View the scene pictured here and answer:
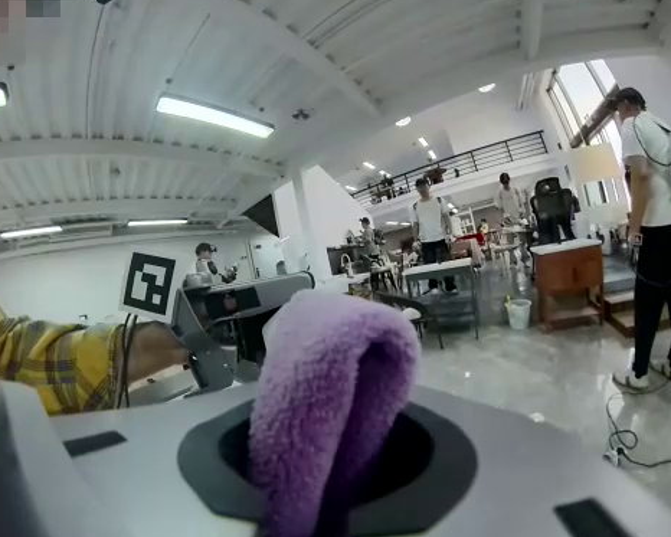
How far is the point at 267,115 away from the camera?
7.483 feet

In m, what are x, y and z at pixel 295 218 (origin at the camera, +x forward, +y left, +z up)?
(4.318, 0.800, 1.025)

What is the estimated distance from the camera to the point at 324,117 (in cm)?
257.6

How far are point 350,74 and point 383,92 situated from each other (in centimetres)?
58.5

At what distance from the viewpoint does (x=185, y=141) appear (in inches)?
87.94

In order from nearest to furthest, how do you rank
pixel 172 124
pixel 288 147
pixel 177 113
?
pixel 177 113, pixel 172 124, pixel 288 147

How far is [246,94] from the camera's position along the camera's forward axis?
1843mm

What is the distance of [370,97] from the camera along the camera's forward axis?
228.3 centimetres

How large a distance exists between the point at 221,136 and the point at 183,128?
0.498 meters

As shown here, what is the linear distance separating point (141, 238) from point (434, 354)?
5828 millimetres

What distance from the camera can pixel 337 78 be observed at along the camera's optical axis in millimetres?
1742

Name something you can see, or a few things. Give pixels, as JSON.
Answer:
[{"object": "purple cloth", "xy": [326, 390]}]

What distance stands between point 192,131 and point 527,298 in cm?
425.1

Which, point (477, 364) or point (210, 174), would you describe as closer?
point (477, 364)

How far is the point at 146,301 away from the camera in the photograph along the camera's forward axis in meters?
0.166

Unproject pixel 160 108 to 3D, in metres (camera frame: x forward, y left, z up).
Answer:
(1.288, 1.473, 1.361)

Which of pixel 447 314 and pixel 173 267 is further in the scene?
pixel 447 314

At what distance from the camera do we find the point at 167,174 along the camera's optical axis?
2.793m
